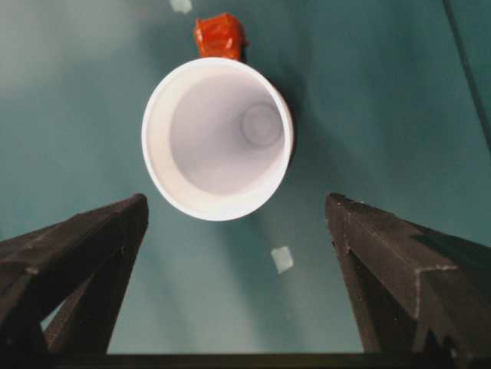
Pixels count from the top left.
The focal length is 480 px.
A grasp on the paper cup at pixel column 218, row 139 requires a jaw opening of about 7.9 cm.
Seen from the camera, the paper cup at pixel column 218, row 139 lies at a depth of 29.9 cm.
